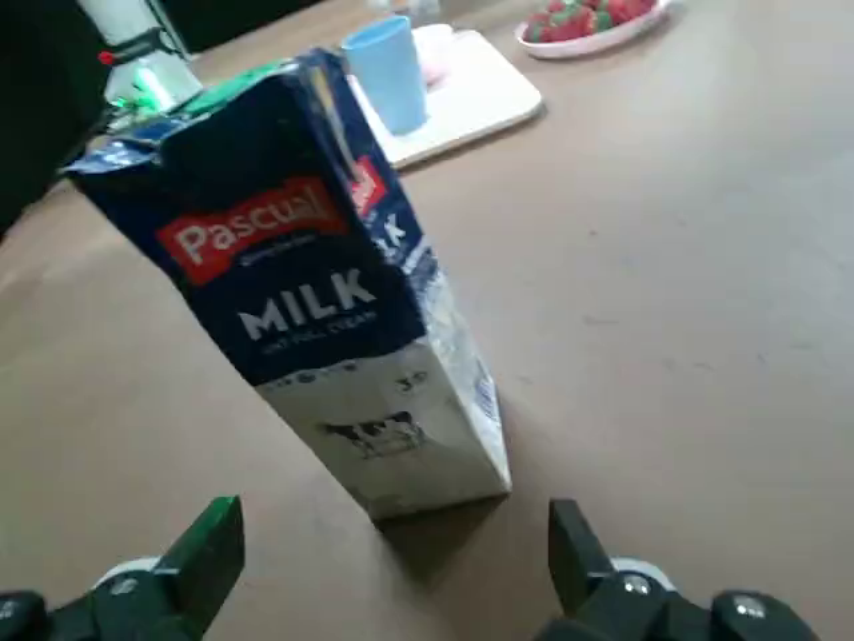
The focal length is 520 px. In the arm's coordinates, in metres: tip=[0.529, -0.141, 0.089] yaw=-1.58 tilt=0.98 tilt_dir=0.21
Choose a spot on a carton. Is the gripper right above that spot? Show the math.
Carton: pixel (320, 334)
Spot straight below the gripper: (476, 605)
Error right in the image ≈ -0.018 m
Error up in the image ≈ 0.047 m
Image right, in the arm's axes = (cos(yaw), sin(yaw)) = (cos(-1.58), sin(-1.58)) = (-0.009, -1.000)
Image up, in the arm's axes = (-sin(yaw), cos(yaw)) = (1.000, -0.009)
Move = error right × image right + error up × image up = -0.018 × (-0.009, -1.000) + 0.047 × (1.000, -0.009) = (0.047, 0.018) m
Target = tip + move = (0.529, -0.141) + (0.047, 0.018) = (0.576, -0.123) m
Distance to move = √(0.047² + 0.018²) = 0.050 m
Lined up (within 0.02 m)? 0.050 ≥ 0.02, so no
